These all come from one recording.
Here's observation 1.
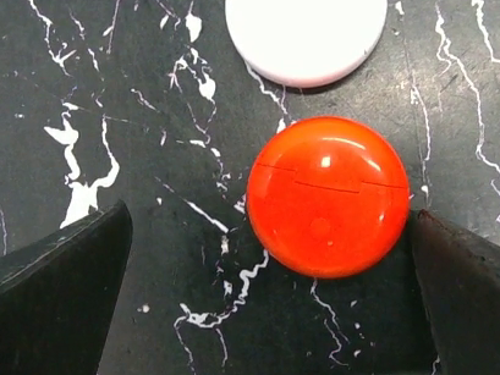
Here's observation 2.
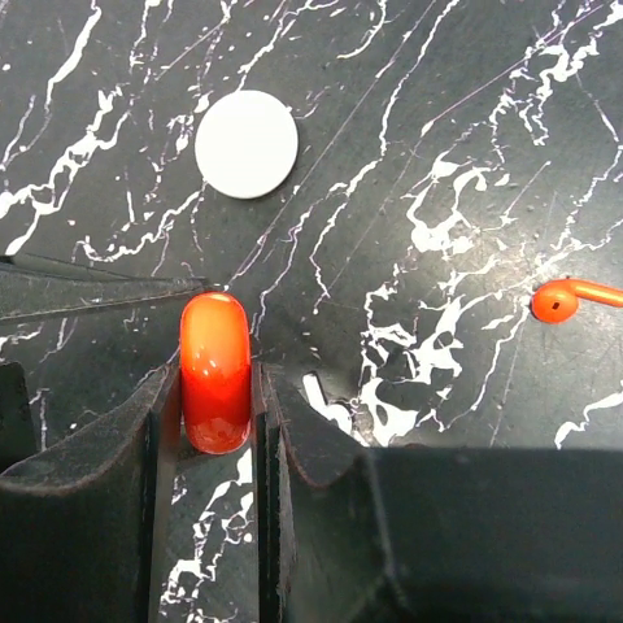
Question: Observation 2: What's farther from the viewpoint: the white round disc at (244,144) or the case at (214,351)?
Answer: When the white round disc at (244,144) and the case at (214,351) are compared by camera distance, the farther is the white round disc.

